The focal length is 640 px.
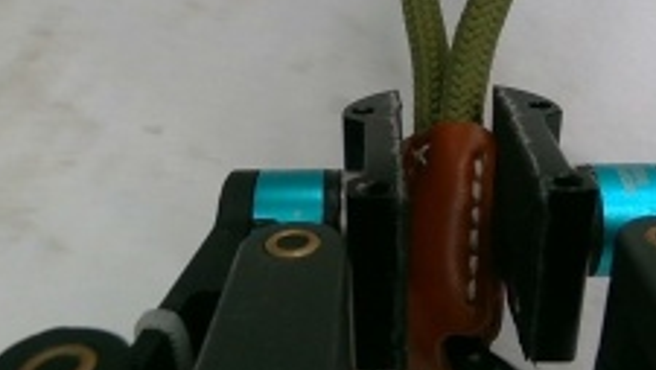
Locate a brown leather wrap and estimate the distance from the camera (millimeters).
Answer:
(450, 254), 92 millimeters

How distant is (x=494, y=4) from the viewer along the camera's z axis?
0.333 ft

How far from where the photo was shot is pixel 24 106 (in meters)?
0.166

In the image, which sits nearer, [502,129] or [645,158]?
[502,129]

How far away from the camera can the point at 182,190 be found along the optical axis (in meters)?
0.144

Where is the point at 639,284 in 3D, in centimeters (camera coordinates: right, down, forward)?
(3.4, 1.1, 6.5)

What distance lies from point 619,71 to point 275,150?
76mm

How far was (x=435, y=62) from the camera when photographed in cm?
10.7

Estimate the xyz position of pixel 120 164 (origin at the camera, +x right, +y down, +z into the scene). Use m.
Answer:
(-0.047, -0.005, 0.151)

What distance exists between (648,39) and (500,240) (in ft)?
0.228

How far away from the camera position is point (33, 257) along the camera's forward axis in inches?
5.77

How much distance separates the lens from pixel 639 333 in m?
0.065

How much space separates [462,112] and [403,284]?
0.104 ft

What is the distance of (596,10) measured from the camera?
0.137 meters

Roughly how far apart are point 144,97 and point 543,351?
0.368ft

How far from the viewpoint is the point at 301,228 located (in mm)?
79

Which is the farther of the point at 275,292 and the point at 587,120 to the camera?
the point at 587,120

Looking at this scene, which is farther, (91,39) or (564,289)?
(91,39)
